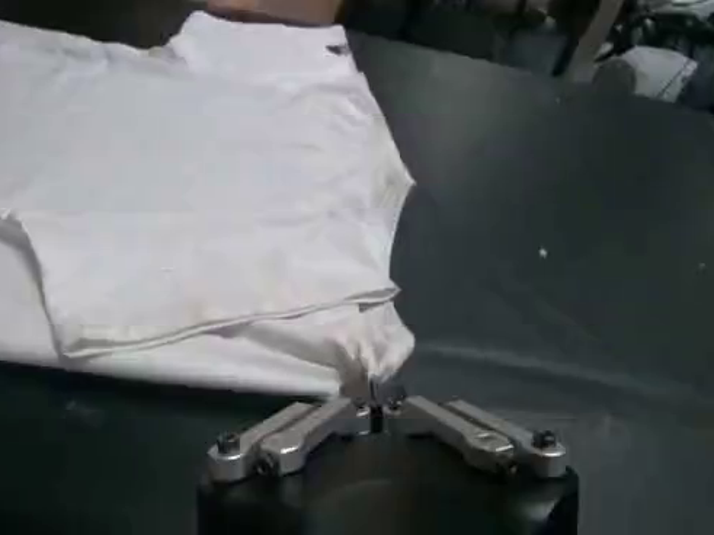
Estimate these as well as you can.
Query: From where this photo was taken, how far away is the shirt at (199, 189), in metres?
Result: Looks like 0.334 metres.
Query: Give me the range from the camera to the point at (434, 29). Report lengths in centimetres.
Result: I'd estimate 150.5 centimetres.
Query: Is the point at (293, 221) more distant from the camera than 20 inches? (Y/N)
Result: N
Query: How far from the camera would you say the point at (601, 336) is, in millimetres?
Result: Depth: 315 millimetres.
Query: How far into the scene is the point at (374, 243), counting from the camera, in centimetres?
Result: The camera is 32.2 centimetres from the point at (374, 243).
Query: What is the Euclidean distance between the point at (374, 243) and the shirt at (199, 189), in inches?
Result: I'd say 5.0 inches.
